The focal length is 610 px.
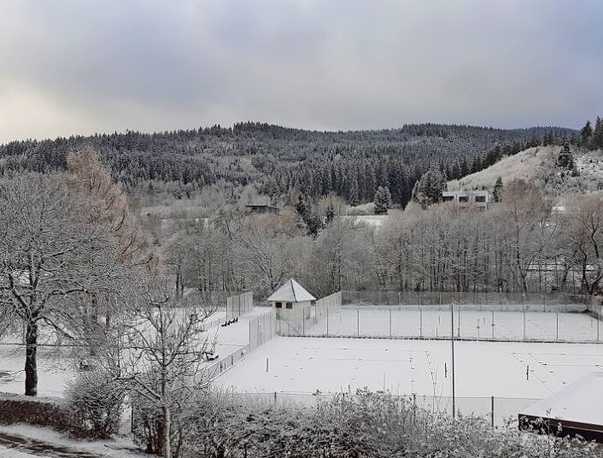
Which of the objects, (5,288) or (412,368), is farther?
(412,368)

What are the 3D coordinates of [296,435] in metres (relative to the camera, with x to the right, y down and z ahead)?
(-0.09, 4.10, 11.86)

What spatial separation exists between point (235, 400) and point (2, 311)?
9488mm

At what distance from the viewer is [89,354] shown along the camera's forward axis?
19818 millimetres

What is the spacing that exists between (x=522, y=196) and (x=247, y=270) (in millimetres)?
35407

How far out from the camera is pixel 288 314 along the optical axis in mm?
39796

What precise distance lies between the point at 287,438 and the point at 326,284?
48.0 m

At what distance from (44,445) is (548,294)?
4517 cm

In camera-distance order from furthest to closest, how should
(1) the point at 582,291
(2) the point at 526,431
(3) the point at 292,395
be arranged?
(1) the point at 582,291 > (3) the point at 292,395 > (2) the point at 526,431

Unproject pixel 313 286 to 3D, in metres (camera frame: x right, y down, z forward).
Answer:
(1.25, 5.72, 59.60)

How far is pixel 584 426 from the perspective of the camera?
10345 mm

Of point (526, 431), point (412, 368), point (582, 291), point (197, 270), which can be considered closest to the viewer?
point (526, 431)

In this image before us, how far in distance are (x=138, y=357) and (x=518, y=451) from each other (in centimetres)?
812

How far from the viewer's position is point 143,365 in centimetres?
1937

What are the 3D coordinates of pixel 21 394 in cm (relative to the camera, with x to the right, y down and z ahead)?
(-856, 509, 1887)

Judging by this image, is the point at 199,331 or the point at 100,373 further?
the point at 100,373

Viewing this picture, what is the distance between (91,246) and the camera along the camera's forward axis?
21639 mm

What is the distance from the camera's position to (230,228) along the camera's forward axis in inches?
2790

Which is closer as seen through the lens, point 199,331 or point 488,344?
point 199,331

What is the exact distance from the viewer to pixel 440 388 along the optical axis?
23.0 m

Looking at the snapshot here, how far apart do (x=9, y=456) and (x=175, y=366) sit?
15.8ft

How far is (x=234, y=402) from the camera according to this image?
1336 centimetres

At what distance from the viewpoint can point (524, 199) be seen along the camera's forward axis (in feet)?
223
